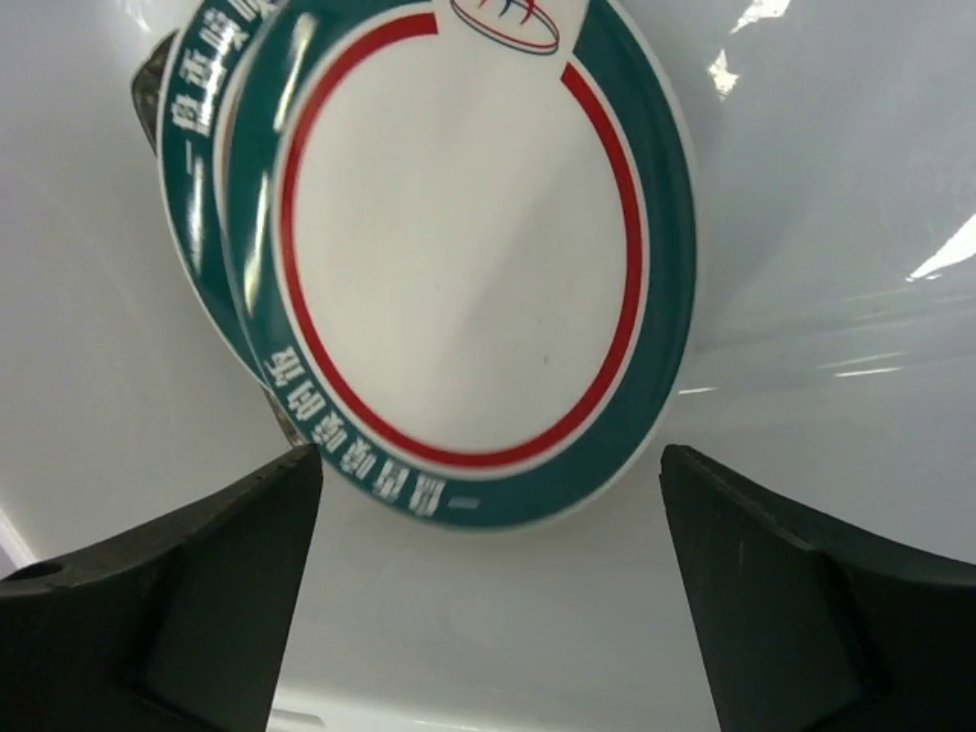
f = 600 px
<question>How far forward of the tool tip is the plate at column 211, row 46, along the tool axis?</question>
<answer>0.154 m</answer>
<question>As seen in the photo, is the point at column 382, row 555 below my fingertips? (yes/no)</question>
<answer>yes</answer>
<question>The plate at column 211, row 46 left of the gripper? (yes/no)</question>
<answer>yes</answer>
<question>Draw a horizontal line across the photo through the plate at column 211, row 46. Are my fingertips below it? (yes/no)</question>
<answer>yes</answer>
